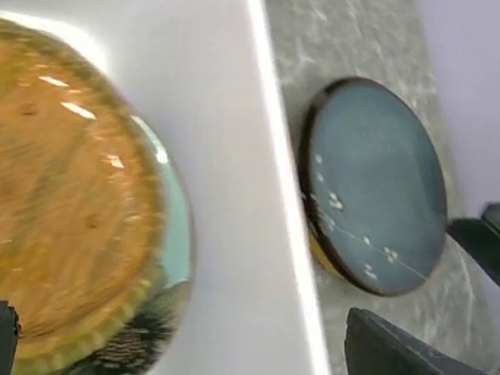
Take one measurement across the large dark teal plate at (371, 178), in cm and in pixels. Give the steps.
True span ≈ 21.2 cm
Opposite edges: (353, 79), (392, 293)
Apparent span = sqrt((392 - 353)^2 + (293 - 79)^2) = 218 px
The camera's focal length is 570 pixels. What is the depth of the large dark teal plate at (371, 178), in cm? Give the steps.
Depth = focal length * true span / apparent span = 570 * 21.2 / 218 = 55.4 cm
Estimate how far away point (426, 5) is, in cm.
77.6
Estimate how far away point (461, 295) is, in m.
0.697
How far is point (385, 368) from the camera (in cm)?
11.6
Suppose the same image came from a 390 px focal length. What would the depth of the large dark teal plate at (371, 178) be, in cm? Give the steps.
Depth = focal length * true span / apparent span = 390 * 21.2 / 218 = 37.9 cm
